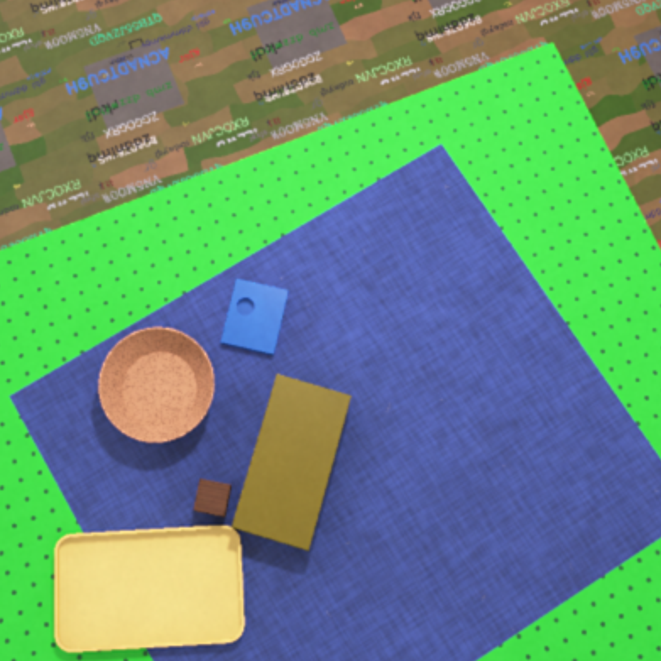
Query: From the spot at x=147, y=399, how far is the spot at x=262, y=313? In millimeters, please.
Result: 140
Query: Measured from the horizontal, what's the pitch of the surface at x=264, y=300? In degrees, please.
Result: 1
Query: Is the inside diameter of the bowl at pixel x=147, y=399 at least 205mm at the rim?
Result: No
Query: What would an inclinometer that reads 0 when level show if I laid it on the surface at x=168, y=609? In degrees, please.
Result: 0
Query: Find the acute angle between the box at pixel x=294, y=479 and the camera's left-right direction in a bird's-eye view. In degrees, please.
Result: 74
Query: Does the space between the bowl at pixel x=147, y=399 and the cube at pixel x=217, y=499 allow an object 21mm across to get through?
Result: Yes
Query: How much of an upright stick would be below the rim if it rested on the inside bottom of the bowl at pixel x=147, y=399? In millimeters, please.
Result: 29
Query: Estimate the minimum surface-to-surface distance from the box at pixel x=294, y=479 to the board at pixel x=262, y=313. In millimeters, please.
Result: 23
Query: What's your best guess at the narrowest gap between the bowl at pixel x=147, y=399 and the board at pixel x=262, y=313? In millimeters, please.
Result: 30
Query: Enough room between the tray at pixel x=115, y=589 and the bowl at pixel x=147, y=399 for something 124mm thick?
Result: No
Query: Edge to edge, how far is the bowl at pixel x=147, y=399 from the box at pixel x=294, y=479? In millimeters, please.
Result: 52
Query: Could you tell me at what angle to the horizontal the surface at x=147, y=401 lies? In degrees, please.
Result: 0
